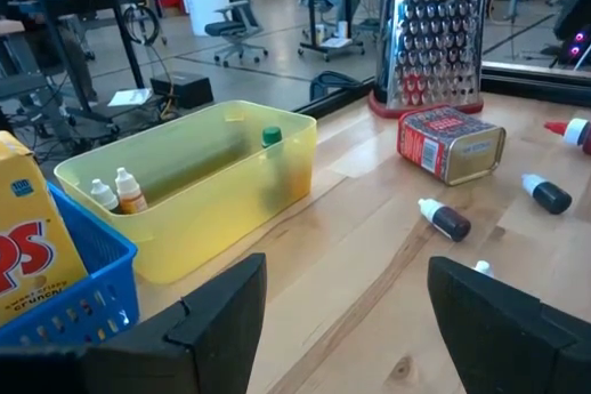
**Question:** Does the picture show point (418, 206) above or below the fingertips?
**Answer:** above

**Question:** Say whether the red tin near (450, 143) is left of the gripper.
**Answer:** no

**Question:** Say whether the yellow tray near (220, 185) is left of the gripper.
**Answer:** yes

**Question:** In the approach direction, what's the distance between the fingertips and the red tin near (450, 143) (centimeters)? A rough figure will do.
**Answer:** about 23 cm

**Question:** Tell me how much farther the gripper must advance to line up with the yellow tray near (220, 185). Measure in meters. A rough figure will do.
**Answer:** about 0.15 m

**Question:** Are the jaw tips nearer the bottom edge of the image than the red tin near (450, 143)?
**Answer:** yes

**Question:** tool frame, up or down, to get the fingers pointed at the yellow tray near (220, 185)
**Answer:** down

